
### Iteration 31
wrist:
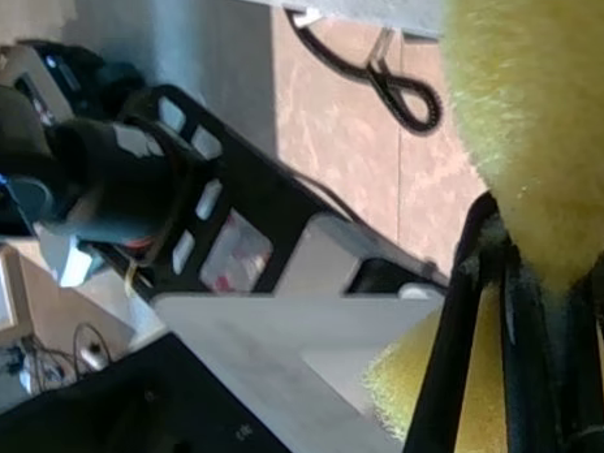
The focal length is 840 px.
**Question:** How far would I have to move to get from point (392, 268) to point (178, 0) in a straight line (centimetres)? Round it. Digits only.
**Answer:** 185


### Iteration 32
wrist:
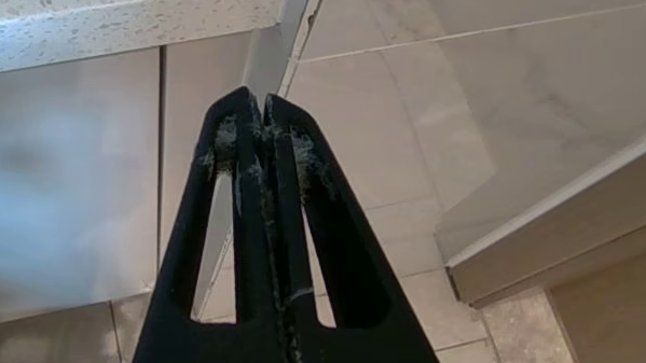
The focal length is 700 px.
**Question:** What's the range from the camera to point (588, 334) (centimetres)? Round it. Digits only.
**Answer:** 108

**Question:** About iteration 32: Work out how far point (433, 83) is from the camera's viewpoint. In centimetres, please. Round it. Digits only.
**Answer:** 43

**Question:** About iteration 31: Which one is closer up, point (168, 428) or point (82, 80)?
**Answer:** point (168, 428)

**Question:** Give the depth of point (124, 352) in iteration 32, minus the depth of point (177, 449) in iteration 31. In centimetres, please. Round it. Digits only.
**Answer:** 68

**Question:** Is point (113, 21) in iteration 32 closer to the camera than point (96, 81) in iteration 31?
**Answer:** Yes.

